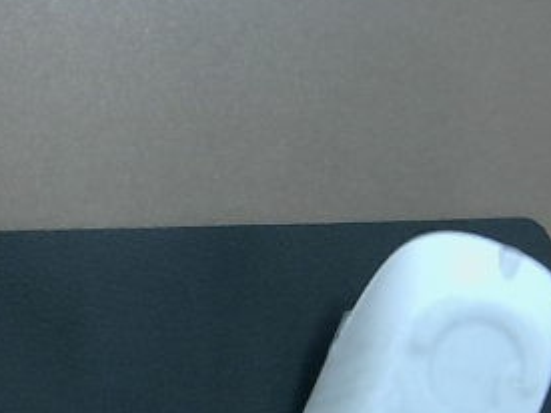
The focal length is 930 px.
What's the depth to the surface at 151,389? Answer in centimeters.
24.7 centimeters

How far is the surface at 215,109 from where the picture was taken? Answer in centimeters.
26.7 centimeters

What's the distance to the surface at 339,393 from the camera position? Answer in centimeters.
24.8 centimeters

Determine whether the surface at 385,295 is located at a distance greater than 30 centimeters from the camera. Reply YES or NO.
NO

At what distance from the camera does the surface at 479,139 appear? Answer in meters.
0.306 meters

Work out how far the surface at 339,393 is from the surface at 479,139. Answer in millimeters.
102 millimeters

